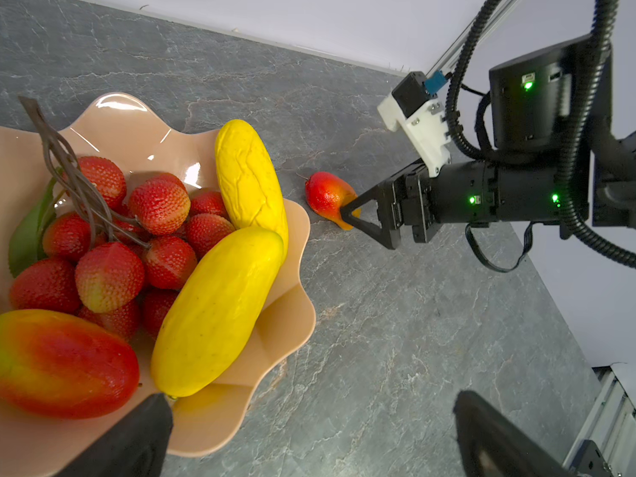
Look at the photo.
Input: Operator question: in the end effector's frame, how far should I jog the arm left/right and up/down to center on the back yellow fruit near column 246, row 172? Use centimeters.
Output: left by 4.6 centimetres, up by 3.4 centimetres
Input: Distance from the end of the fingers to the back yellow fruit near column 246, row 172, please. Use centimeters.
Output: about 18.3 centimetres
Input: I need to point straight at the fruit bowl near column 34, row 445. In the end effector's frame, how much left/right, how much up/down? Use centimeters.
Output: left by 13.7 centimetres, down by 6.1 centimetres
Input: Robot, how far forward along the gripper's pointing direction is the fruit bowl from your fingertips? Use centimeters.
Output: about 2.8 centimetres
